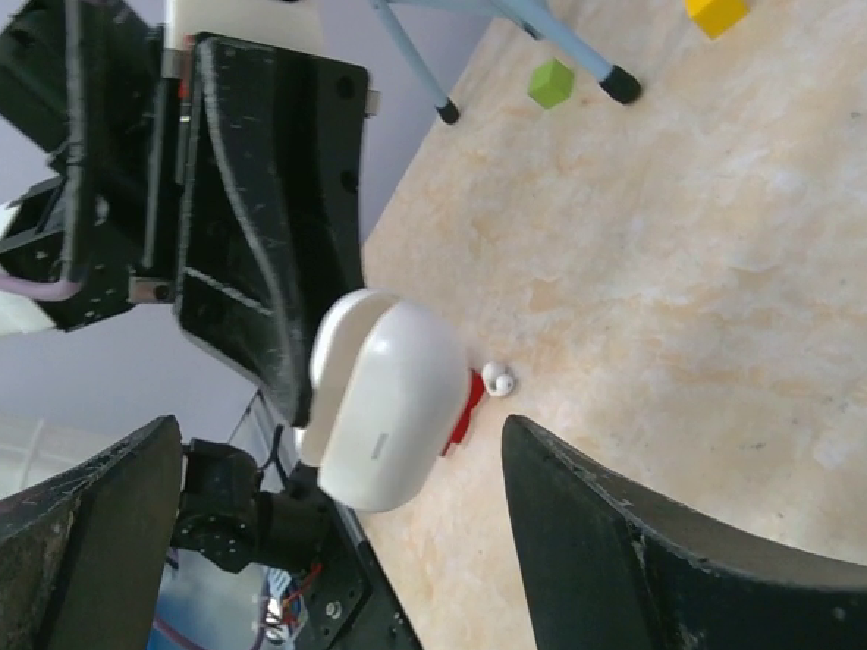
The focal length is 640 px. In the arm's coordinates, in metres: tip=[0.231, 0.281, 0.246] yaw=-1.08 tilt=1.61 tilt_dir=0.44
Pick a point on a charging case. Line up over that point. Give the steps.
Charging case: pixel (392, 374)
Where the gripper would land: (815, 634)
Offset right in the image ≈ 0.011 m (as if seen from straight overhead; perspective puts the point's pixel left of the landing spot)
Offset up in the image ≈ 0.014 m
Image right, in the arm's axes = (cos(yaw), sin(yaw)) = (cos(-1.08), sin(-1.08)) = (0.471, -0.882)
Image up, in the arm's axes = (-sin(yaw), cos(yaw)) = (0.882, 0.471)
Move = offset right × image right + offset up × image up = 0.011 × (0.471, -0.882) + 0.014 × (0.882, 0.471) = (0.018, -0.003) m
Goal = tip + move = (0.231, 0.281) + (0.018, -0.003) = (0.249, 0.278) m
Length of the move = √(0.018² + (-0.003)²) = 0.018 m
Lined up before the move (within 0.02 m)? 0.018 < 0.02, so yes
